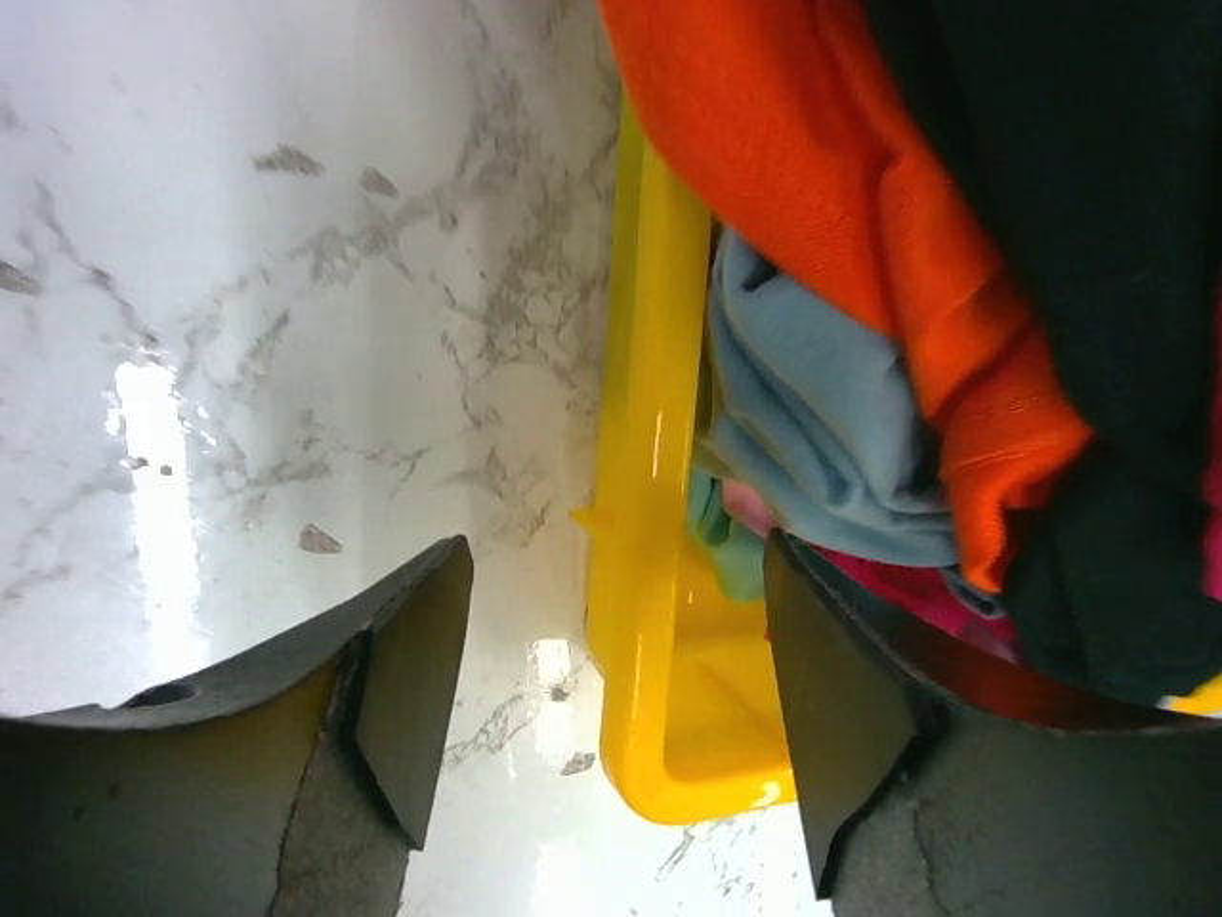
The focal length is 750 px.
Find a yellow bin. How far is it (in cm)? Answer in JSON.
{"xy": [694, 734], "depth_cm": 18.8}
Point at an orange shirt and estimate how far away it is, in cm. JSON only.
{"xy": [766, 100], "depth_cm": 11.5}
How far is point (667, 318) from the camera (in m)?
0.146
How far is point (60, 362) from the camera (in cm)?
16.2
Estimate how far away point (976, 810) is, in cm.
6.1
